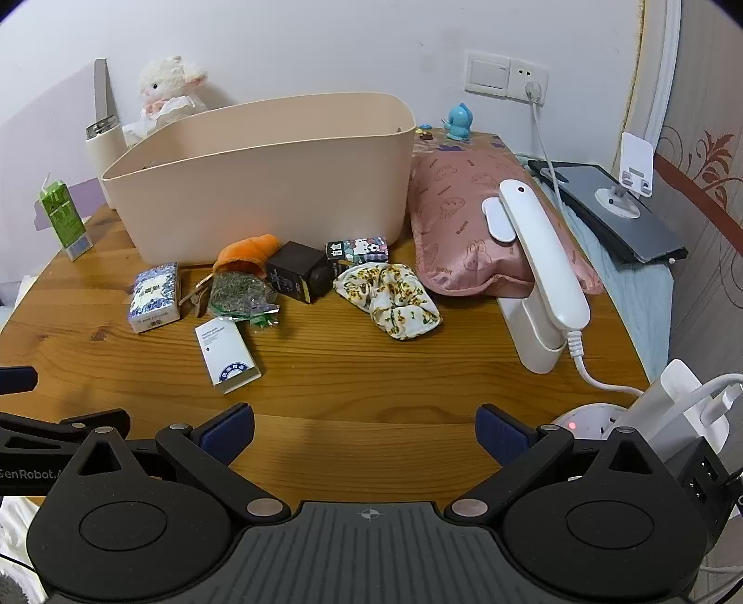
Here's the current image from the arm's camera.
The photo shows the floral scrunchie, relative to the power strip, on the left.
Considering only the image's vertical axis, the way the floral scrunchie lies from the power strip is up.
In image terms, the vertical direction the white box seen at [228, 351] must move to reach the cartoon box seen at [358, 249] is up.
